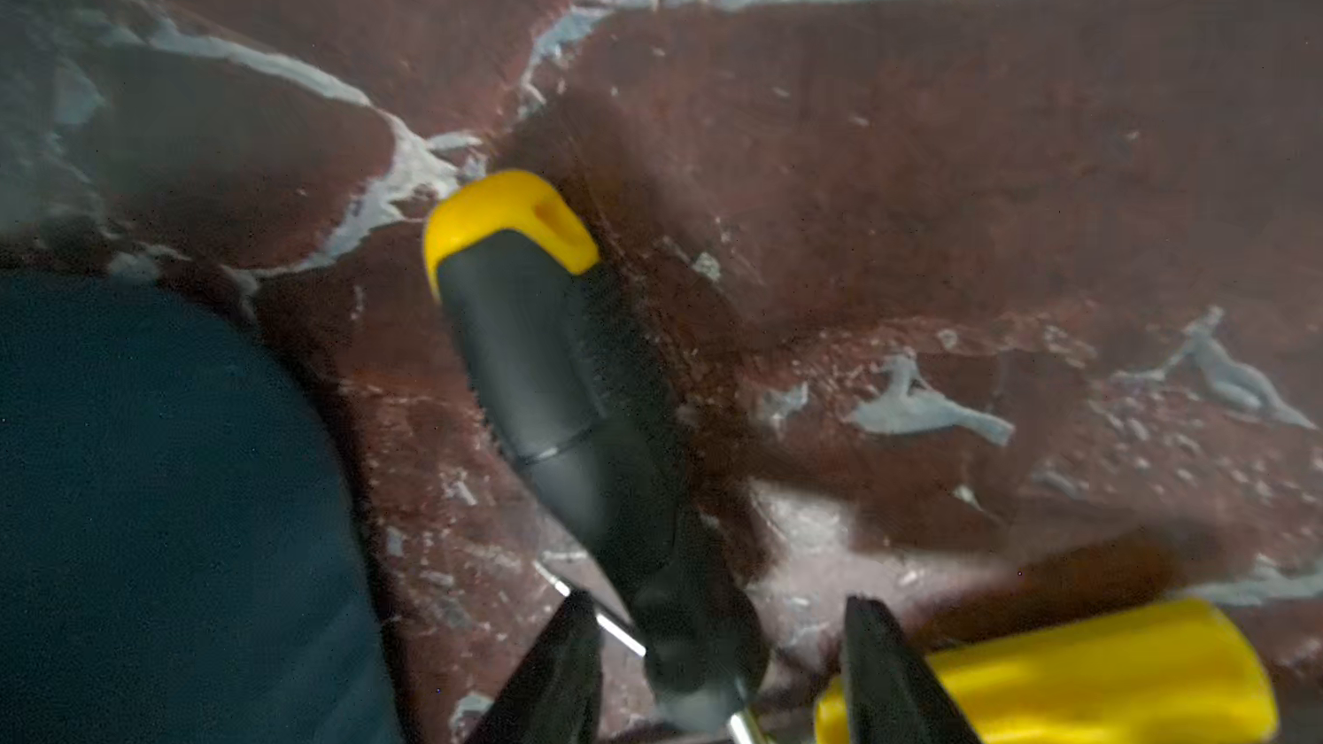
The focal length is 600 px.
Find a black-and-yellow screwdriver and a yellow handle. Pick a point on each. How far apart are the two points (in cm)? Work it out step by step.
Black-and-yellow screwdriver: pixel (566, 393), depth ≈ 8.5 cm
Yellow handle: pixel (1054, 687), depth ≈ 9.1 cm
Gap in the image plane ≈ 8.5 cm
Depth gap = 9.1 - 8.5 = 0.6 cm
Total distance = sqrt(gap in the image plane^2 + depth gap^2) = sqrt(8.5^2 + 0.6^2) = 8.5 cm
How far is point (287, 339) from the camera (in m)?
0.119
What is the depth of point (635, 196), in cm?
9.7
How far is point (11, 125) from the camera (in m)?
0.117
